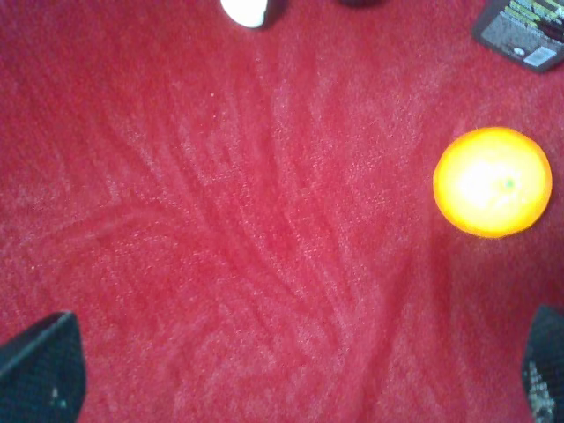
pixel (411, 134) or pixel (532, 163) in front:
pixel (532, 163)
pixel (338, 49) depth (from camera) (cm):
41.1
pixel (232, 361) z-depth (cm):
42.5
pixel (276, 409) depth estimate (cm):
42.6
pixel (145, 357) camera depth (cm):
42.6
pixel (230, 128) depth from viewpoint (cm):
41.7
